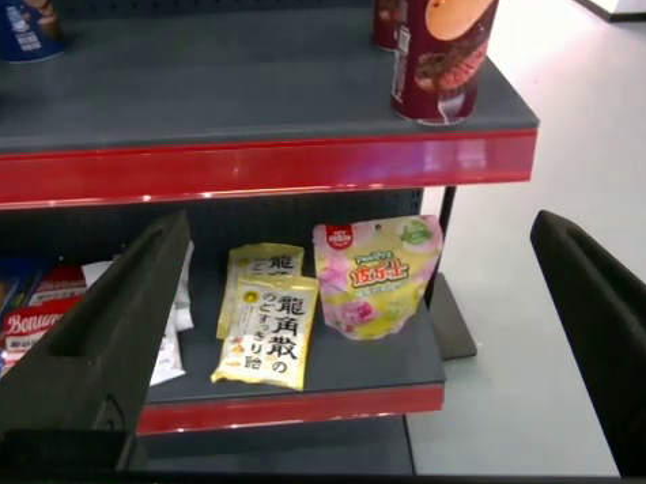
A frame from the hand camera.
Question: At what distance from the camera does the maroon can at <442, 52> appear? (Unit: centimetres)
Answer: 29.5

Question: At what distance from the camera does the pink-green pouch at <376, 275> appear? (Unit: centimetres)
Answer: 61.3

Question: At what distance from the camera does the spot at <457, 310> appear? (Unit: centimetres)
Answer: 128.3

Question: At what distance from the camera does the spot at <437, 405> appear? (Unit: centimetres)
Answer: 65.5

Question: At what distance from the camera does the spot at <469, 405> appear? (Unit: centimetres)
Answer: 112.2

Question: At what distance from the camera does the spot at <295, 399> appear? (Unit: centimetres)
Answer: 63.1

